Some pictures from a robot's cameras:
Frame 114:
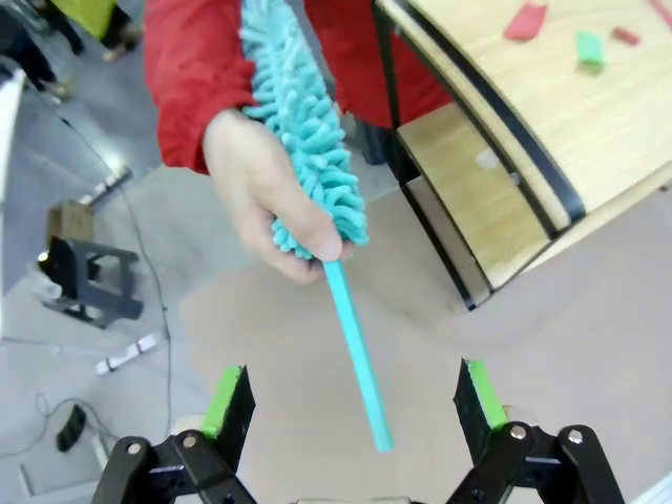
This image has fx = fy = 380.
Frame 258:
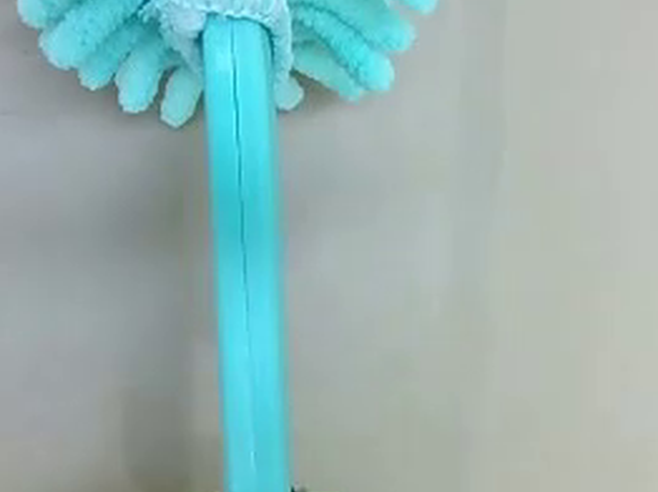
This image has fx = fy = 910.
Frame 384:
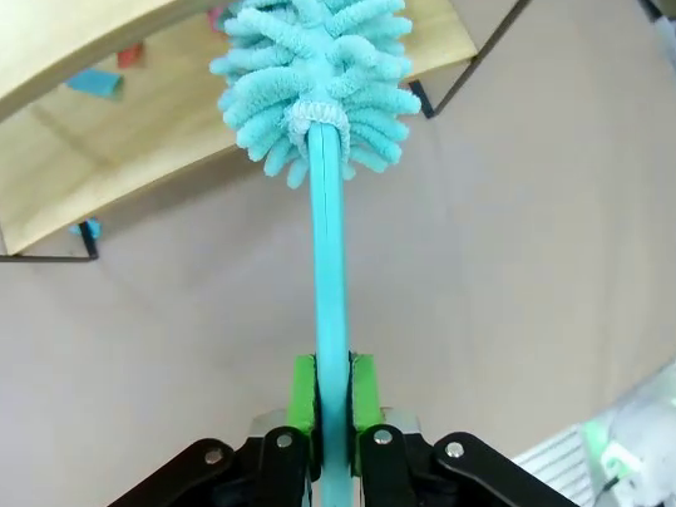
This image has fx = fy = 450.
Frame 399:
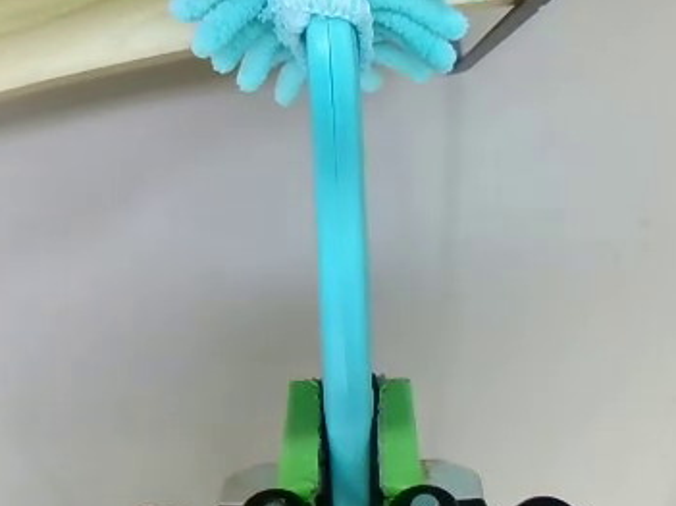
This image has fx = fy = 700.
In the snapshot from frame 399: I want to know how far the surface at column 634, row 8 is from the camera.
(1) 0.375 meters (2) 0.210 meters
1
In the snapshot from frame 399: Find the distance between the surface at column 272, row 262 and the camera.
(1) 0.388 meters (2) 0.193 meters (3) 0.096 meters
1
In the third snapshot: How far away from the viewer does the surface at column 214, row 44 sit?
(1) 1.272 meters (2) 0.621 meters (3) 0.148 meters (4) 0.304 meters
4
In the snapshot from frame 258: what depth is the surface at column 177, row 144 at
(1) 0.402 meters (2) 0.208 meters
2
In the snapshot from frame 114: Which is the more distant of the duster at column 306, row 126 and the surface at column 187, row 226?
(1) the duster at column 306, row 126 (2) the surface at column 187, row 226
2
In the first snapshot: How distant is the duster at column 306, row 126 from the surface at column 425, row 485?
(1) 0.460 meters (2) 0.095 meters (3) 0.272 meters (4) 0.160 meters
1
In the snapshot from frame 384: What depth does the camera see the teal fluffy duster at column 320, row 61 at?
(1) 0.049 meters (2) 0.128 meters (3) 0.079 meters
2
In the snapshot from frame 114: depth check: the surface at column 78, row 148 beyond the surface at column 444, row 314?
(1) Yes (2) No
1
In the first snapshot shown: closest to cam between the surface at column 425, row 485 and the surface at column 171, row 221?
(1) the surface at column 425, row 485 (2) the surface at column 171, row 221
1
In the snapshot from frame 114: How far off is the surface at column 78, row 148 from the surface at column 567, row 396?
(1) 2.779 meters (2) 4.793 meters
1
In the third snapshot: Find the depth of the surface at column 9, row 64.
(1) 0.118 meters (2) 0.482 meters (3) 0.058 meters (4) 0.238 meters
1
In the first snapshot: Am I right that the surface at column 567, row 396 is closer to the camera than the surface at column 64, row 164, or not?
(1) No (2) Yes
2
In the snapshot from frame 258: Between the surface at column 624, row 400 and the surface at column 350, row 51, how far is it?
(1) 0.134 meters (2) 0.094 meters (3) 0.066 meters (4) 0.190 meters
1
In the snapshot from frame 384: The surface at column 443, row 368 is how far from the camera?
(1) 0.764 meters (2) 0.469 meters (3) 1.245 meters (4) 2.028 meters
2
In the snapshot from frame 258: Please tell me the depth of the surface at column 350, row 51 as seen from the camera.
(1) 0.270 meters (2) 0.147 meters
2
